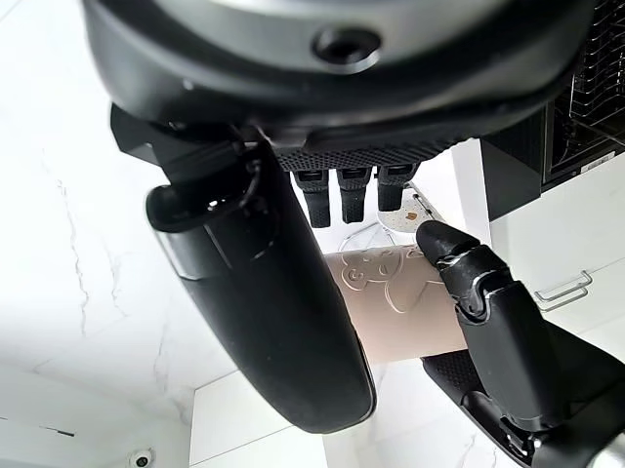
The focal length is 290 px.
(1) Estimate the camera's range to the spot at [104, 307]. [cm] Tell me briefly.
Solution: About 101.3 cm from the camera.
(2) Along the viewing direction, how far away is the spot at [356, 136] (cm)? Tell me briefly.
Solution: Somewhere near 6.2 cm.
(3) Nearer to camera: the spot at [530, 222], or the spot at [275, 323]? Tell me briefly.
Solution: The spot at [275, 323], by the look of it.
(4) Estimate how far from the lens the spot at [588, 380] is. [cm] Tell me briefly.
Solution: 13.6 cm.
